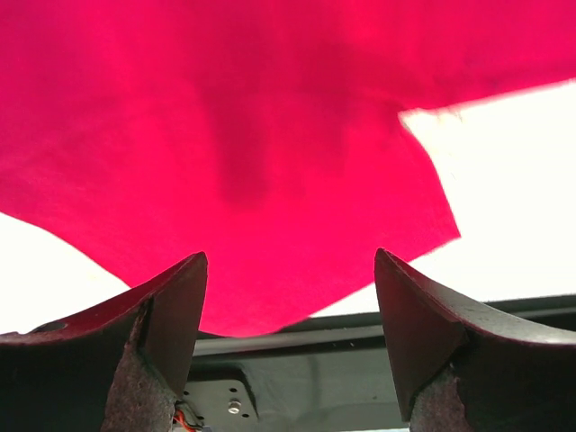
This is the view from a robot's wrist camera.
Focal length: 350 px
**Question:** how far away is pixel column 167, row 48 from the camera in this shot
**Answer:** The camera is 14.7 centimeters from pixel column 167, row 48.

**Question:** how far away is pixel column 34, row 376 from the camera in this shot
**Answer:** The camera is 5.2 centimeters from pixel column 34, row 376.

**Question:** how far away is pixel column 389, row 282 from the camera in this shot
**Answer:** The camera is 12.7 centimeters from pixel column 389, row 282.

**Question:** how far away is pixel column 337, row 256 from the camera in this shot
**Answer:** The camera is 21.0 centimeters from pixel column 337, row 256.

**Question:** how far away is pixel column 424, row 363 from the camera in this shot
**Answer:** The camera is 9.4 centimeters from pixel column 424, row 363.

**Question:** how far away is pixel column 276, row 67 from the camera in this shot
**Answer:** The camera is 15.2 centimeters from pixel column 276, row 67.

